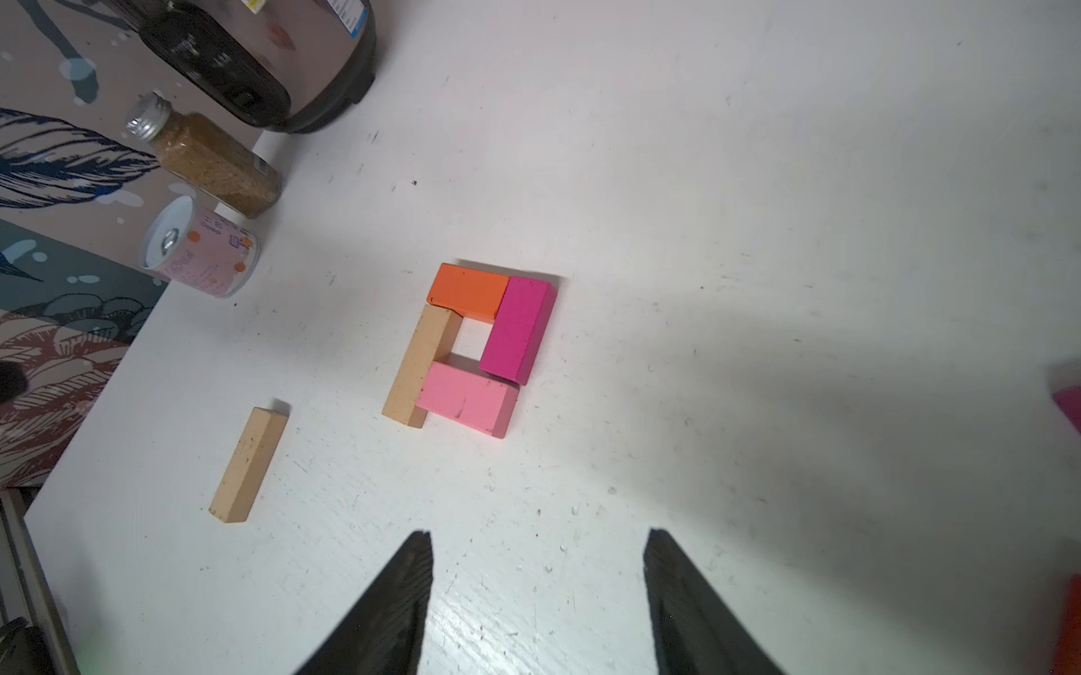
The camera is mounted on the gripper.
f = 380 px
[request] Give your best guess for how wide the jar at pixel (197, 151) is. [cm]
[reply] 5.8 cm
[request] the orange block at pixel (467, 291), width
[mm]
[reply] 30 mm
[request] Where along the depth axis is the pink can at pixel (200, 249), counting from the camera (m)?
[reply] 0.355 m
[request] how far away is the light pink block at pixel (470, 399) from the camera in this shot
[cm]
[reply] 22.5 cm
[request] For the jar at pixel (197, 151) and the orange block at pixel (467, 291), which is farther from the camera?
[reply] the jar
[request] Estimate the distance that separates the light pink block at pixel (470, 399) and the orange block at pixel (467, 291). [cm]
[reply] 6.9 cm
